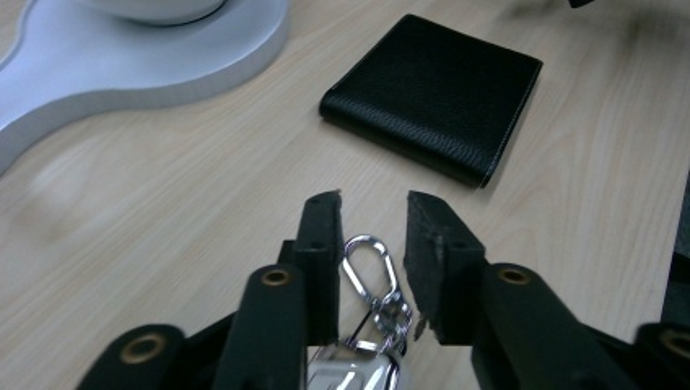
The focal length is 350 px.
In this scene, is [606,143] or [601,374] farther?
[606,143]

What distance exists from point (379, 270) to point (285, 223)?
0.049 metres

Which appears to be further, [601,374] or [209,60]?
[209,60]

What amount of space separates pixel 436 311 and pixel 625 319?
12.9 centimetres

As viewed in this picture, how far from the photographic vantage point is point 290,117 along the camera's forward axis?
203 millimetres

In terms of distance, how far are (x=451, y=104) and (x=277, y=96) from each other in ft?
0.334

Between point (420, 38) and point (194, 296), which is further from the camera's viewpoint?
point (420, 38)

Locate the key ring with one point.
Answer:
[370,281]

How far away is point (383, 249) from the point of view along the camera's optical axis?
0.162m

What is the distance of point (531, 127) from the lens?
0.210 meters

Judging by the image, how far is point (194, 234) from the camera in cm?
16.2

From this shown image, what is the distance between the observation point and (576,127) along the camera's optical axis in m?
0.212

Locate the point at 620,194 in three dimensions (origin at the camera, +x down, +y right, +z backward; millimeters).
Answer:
(-1, 148, -188)

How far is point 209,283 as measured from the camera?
15.1 centimetres

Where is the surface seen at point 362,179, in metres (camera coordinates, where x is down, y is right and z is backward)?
(-0.008, 0.009, -0.184)

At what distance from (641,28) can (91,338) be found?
1.313 feet

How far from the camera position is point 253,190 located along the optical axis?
0.579ft

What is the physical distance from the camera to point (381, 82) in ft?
0.679
